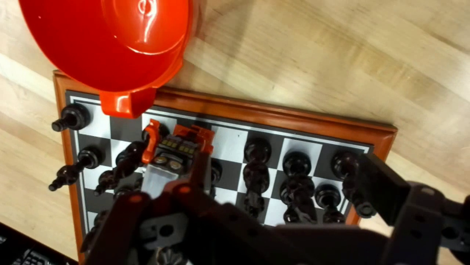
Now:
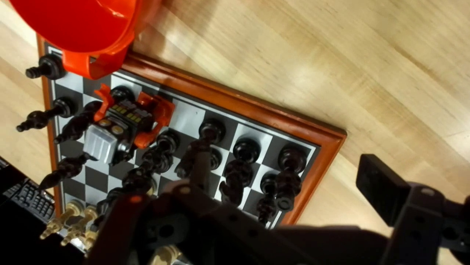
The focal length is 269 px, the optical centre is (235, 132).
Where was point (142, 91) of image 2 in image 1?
[177, 124]
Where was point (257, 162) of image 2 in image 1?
[310, 175]
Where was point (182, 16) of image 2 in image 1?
[211, 40]
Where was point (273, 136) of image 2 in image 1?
[322, 144]
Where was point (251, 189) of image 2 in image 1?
hidden
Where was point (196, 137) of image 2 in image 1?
[240, 161]
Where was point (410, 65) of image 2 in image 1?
[448, 49]
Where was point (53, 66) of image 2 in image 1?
[78, 115]
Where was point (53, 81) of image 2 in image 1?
[76, 132]
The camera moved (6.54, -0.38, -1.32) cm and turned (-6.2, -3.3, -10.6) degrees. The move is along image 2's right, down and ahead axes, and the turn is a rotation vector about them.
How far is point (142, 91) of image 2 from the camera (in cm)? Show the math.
Same point in image 1: (177, 124)
Lens distortion: small
Without the rotation = (177, 124) rotated by (6.2, 3.3, 10.6) degrees = (198, 86)
Parallax in x = 198 - 142 = 56 px
Pixels from centre = 198 - 235 = -37 px
Depth = (focal length · move right - pixels from centre · move ahead) / parallax = (269 · 6.54 - (-37) · (-1.32)) / 56 = (1759.26 - 48.84) / 56 = 1710.42 / 56 = 30.5 cm
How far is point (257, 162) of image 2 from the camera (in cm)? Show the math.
Same point in image 1: (310, 175)
Lens distortion: small
Without the rotation = (310, 175) rotated by (6.2, 3.3, 10.6) degrees = (319, 161)
Parallax in x = 319 - 257 = 62 px
Pixels from centre = 319 - 235 = 84 px
Depth = (focal length · move right - pixels from centre · move ahead) / parallax = (269 · 6.54 - 84 · (-1.32)) / 62 = (1759.26 - (-110.88)) / 62 = 1870.14 / 62 = 30.2 cm
